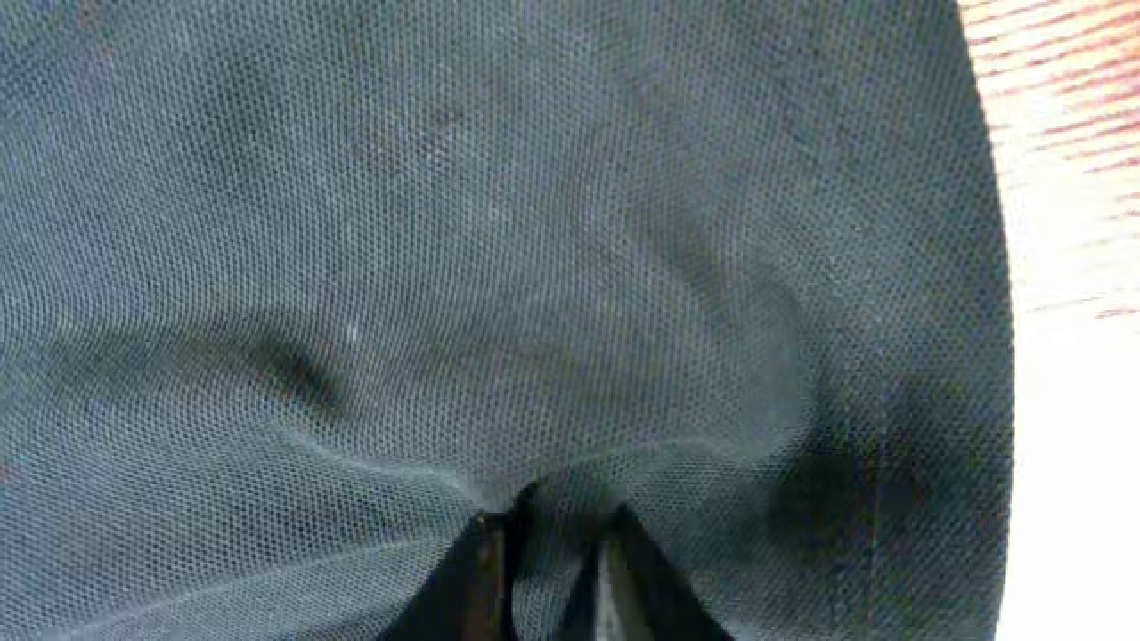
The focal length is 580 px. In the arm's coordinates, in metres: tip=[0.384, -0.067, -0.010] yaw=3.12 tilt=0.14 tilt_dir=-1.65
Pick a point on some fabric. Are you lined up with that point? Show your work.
Fabric: pixel (449, 251)
Where the gripper would land: (563, 529)
Gap right in the image ~ -0.016 m
Gap up in the image ~ 0.046 m
Image right, in the arm's axes = (cos(yaw), sin(yaw)) = (cos(3.12), sin(3.12)) = (-1.000, 0.022)
Image up, in the arm's axes = (-sin(yaw), cos(yaw)) = (-0.022, -1.000)
Move = gap right * image right + gap up * image up = -0.016 * (-1.000, 0.022) + 0.046 * (-0.022, -1.000) = (0.015, -0.046) m
Goal = tip + move = (0.384, -0.067) + (0.015, -0.046) = (0.399, -0.113) m
Distance to move = sqrt(0.015**2 + (-0.046)**2) = 0.048 m
Lined up (within 0.02 m)? 0.048 >= 0.02, so no
